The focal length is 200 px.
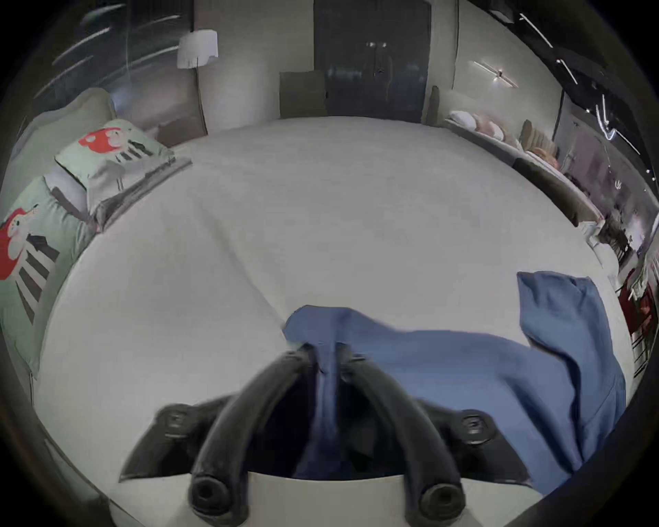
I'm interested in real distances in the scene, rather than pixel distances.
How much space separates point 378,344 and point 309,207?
17.4 centimetres

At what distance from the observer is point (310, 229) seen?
204 millimetres

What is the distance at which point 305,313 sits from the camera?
0.454ft

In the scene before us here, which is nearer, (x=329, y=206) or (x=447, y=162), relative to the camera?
(x=329, y=206)

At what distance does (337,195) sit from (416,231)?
0.114m

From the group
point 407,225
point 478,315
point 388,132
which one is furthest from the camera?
point 388,132

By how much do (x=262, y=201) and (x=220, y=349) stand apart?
0.626 ft

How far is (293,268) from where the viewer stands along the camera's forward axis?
0.171 m

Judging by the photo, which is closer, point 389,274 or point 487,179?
point 389,274

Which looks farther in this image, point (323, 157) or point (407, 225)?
point (323, 157)

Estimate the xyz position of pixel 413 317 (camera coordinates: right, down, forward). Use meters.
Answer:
(0.064, 0.042, 0.137)

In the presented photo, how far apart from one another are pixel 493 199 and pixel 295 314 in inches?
16.01

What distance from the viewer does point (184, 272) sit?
166 mm

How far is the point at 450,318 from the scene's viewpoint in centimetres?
13.1

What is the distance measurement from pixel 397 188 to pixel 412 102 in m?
2.728

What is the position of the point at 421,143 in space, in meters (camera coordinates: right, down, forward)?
(0.283, -0.369, 0.487)

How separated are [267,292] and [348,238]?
9.4 centimetres

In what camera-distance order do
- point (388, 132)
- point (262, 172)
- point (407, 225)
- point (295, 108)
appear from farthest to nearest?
point (295, 108) > point (388, 132) > point (262, 172) > point (407, 225)

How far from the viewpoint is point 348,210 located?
226mm

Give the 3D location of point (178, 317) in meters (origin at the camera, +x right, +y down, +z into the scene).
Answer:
(-0.133, 0.048, 0.134)

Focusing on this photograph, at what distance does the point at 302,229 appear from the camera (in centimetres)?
20.4

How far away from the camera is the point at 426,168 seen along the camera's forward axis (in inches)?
13.26

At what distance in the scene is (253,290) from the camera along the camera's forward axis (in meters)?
0.154
